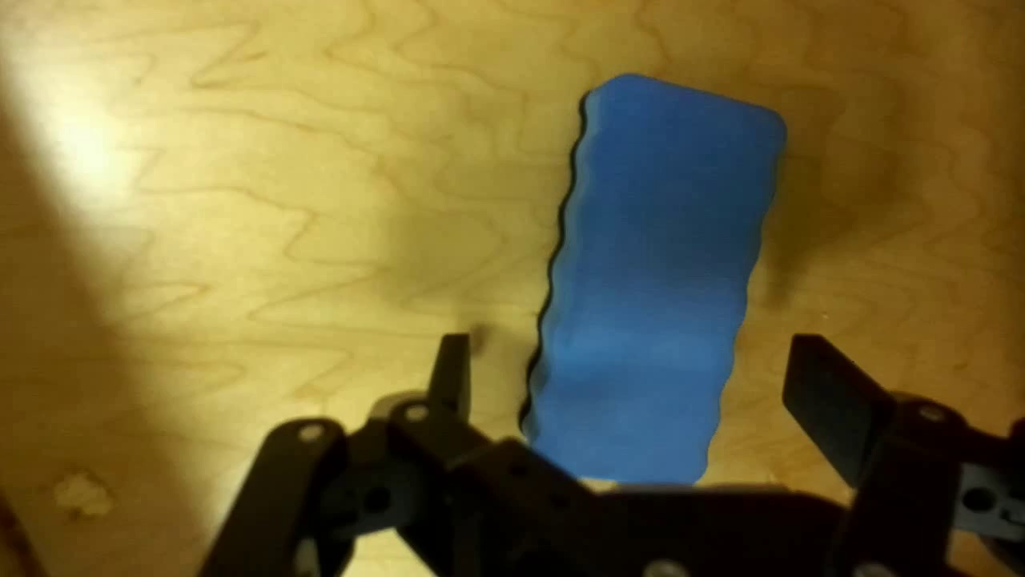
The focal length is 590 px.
Operator: Any idea how wide the blue sponge seen at [677, 147] is? Tell me briefly.
Robot: Probably around 2.2 inches.
Operator: What length does the blue sponge seen at [677, 147] have? Answer in a sentence.
Robot: I'd say 4.2 inches.
